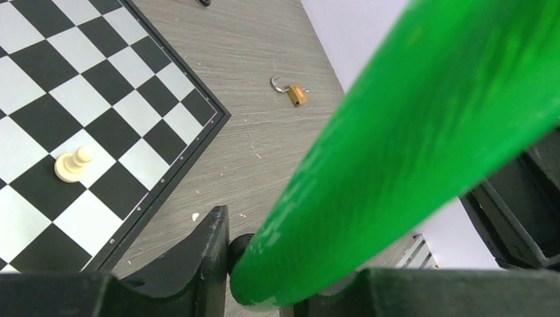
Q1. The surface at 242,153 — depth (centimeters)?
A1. 44.1 centimeters

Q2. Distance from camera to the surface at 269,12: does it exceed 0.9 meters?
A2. No

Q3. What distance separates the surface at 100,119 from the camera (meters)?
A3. 0.286 meters

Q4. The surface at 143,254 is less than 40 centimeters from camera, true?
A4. Yes

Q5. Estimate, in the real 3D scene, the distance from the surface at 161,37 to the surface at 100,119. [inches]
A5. 5.5 inches

